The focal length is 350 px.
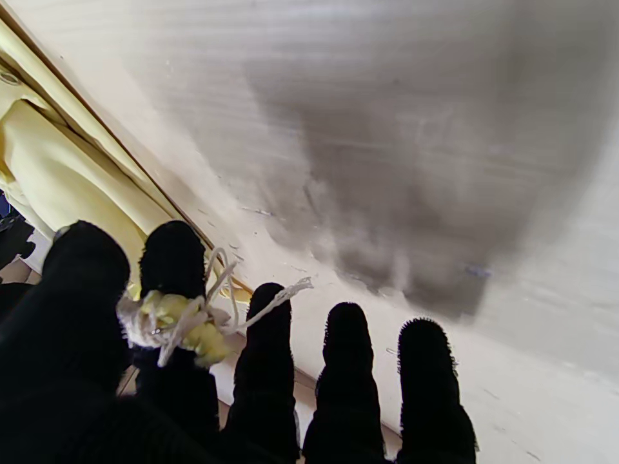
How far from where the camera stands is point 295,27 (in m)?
0.080

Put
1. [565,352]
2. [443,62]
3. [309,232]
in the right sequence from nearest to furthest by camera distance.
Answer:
[443,62]
[565,352]
[309,232]

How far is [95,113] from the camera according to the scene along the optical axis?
0.184 metres

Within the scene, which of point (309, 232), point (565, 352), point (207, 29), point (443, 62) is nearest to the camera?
point (443, 62)

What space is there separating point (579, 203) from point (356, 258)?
8.3cm

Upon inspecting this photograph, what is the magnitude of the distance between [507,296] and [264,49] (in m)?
0.101

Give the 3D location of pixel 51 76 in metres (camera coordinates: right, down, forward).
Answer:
(-0.133, -0.081, 0.169)

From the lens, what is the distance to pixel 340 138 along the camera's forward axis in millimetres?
100

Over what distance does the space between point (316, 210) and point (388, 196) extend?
0.116ft

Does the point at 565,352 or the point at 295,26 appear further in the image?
the point at 565,352

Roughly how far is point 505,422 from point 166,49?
0.811 feet

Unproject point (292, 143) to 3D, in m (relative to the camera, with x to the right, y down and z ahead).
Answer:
(-0.006, -0.028, 0.113)

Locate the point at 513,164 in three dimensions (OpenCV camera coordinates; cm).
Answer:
(4.2, -1.4, 7.9)

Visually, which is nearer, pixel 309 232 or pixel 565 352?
pixel 565 352

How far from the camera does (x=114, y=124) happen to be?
182 millimetres

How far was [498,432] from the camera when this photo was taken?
232 millimetres

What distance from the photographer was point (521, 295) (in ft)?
0.364

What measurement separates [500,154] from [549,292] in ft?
0.159

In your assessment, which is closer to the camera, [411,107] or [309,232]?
[411,107]

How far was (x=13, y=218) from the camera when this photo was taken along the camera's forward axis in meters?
0.277

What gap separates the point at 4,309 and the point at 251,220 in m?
0.242

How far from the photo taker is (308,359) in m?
0.426

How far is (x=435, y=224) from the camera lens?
107 millimetres
